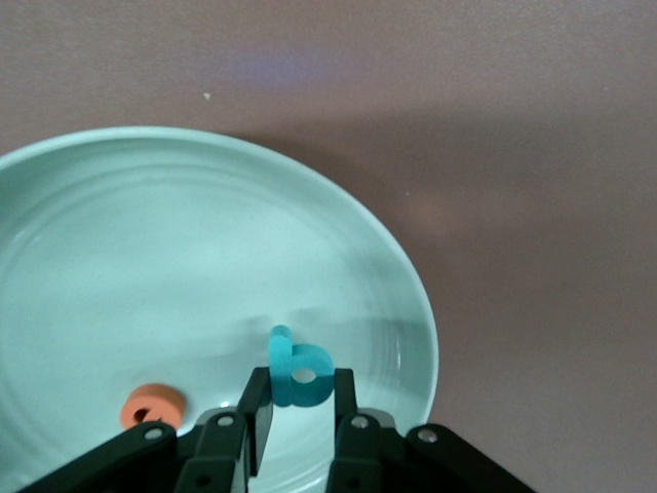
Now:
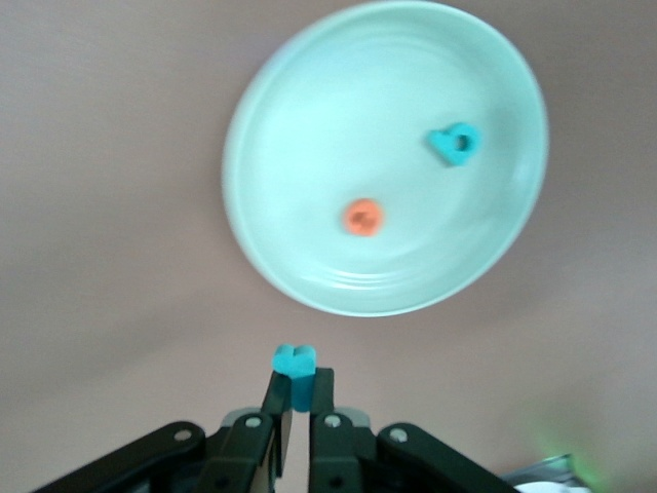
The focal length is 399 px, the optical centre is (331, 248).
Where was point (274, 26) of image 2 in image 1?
[44, 113]
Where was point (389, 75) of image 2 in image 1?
[219, 228]
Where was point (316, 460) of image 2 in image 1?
on the gripper
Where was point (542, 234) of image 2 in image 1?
hidden
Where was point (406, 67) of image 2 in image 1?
[246, 223]
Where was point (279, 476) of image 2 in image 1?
on the gripper
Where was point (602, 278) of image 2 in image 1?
out of view
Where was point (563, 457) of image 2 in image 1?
out of view
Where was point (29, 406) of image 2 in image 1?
out of view
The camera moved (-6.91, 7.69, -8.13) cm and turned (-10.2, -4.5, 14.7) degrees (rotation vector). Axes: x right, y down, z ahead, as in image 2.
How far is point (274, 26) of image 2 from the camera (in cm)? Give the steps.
Match in image 1: (44, 113)
Lens distortion: small
Without the rotation = (44, 113) rotated by (10.2, 4.5, -14.7) degrees = (40, 116)
Parallax in x = 40 - 274 = -234 px
Pixels from centre = 40 - 331 = -291 px
Depth = (focal length * move right - pixels from centre * move ahead) / parallax = (399 * (-6.91) - (-291) * (-8.13)) / (-234) = (-2757.09 - 2365.83) / (-234) = -5122.92 / (-234) = 21.9 cm
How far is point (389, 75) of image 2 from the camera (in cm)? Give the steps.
Match in image 1: (219, 228)
Lens distortion: small
Without the rotation = (219, 228) rotated by (10.2, 4.5, -14.7) degrees = (240, 183)
Parallax in x = 240 - 389 = -149 px
Pixels from centre = 240 - 331 = -91 px
Depth = (focal length * move right - pixels from centre * move ahead) / parallax = (399 * (-6.91) - (-91) * (-8.13)) / (-149) = (-2757.09 - 739.83) / (-149) = -3496.92 / (-149) = 23.5 cm
